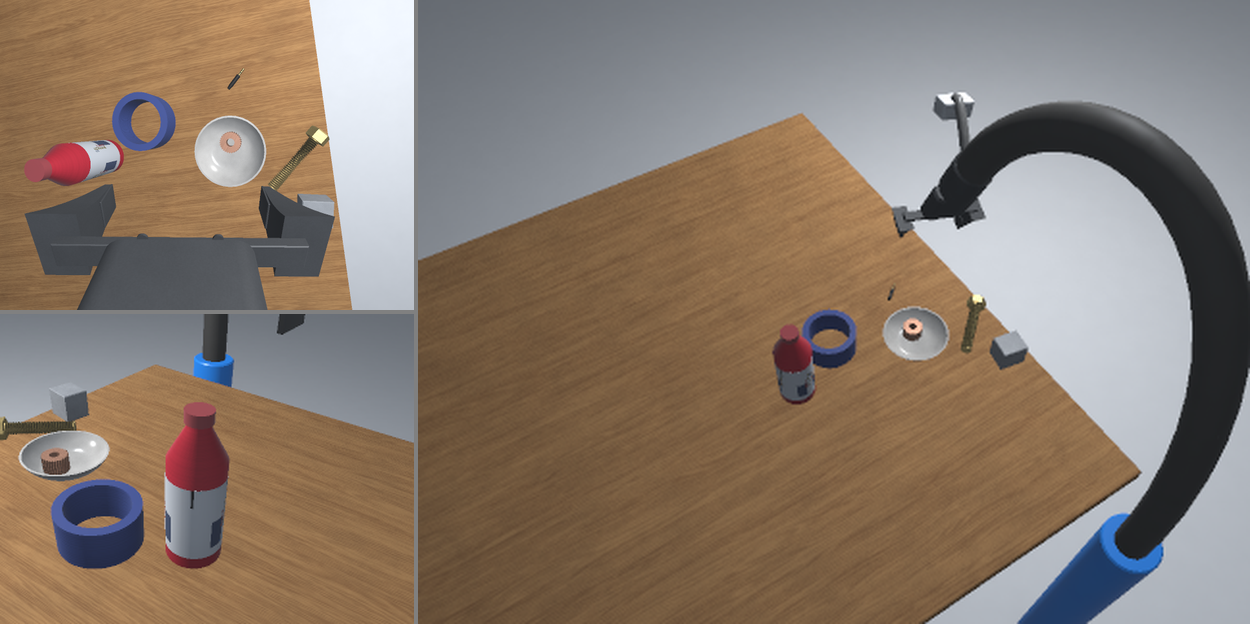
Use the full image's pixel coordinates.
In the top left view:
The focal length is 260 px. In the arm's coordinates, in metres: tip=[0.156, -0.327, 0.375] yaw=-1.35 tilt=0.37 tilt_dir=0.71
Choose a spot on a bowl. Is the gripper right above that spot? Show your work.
Bowl: pixel (230, 163)
Where the gripper would land: (229, 152)
Error right in the image ≈ 0.003 m
Error up in the image ≈ -0.020 m
Image right, in the arm's axes = (cos(yaw), sin(yaw)) = (cos(-1.35), sin(-1.35)) = (0.219, -0.976)
Image up, in the arm's axes = (-sin(yaw), cos(yaw)) = (0.976, 0.219)
Move = error right * image right + error up * image up = 0.003 * (0.219, -0.976) + (-0.020) * (0.976, 0.219) = (-0.019, -0.007) m
New position = tip + move = (0.156, -0.327) + (-0.019, -0.007) = (0.137, -0.334) m
Distance to move = sqrt((-0.019)^2 + (-0.007)^2) = 0.02025 m
Lined up (within 0.02 m)? 0.02025 >= 0.02, so no
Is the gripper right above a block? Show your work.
Block: pixel (317, 203)
Where the gripper would land: (229, 152)
Error right in the image ≈ 0.142 m
Error up in the image ≈ -0.071 m
Image right, in the arm's axes = (cos(yaw), sin(yaw)) = (cos(-1.35), sin(-1.35)) = (0.219, -0.976)
Image up, in the arm's axes = (-sin(yaw), cos(yaw)) = (0.976, 0.219)
Move = error right * image right + error up * image up = 0.142 * (0.219, -0.976) + (-0.071) * (0.976, 0.219) = (-0.038, -0.154) m
New position = tip + move = (0.156, -0.327) + (-0.038, -0.154) = (0.118, -0.481) m
Distance to move = sqrt((-0.038)^2 + (-0.154)^2) = 0.159 m
Lined up (within 0.02 m)? 0.159 >= 0.02, so no
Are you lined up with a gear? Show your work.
Gear: pixel (225, 142)
Where the gripper would land: (229, 152)
Error right in the image ≈ -0.005 m
Error up in the image ≈ 0.020 m
Image right, in the arm's axes = (cos(yaw), sin(yaw)) = (cos(-1.35), sin(-1.35)) = (0.219, -0.976)
Image up, in the arm's axes = (-sin(yaw), cos(yaw)) = (0.976, 0.219)
Move = error right * image right + error up * image up = -0.005 * (0.219, -0.976) + 0.020 * (0.976, 0.219) = (0.018, 0.009) m
New position = tip + move = (0.156, -0.327) + (0.018, 0.009) = (0.174, -0.318) m
Distance to move = sqrt(0.018^2 + 0.009^2) = 0.02012 m
Lined up (within 0.02 m)? 0.02012 >= 0.02, so no
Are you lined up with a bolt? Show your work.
Bolt: pixel (301, 154)
Where the gripper would land: (229, 152)
Error right in the image ≈ 0.119 m
Error up in the image ≈ 0.003 m
Image right, in the arm's axes = (cos(yaw), sin(yaw)) = (cos(-1.35), sin(-1.35)) = (0.219, -0.976)
Image up, in the arm's axes = (-sin(yaw), cos(yaw)) = (0.976, 0.219)
Move = error right * image right + error up * image up = 0.119 * (0.219, -0.976) + 0.003 * (0.976, 0.219) = (0.029, -0.115) m
New position = tip + move = (0.156, -0.327) + (0.029, -0.115) = (0.185, -0.442) m
Distance to move = sqrt(0.029^2 + (-0.115)^2) = 0.119 m
Lined up (within 0.02 m)? 0.119 >= 0.02, so no
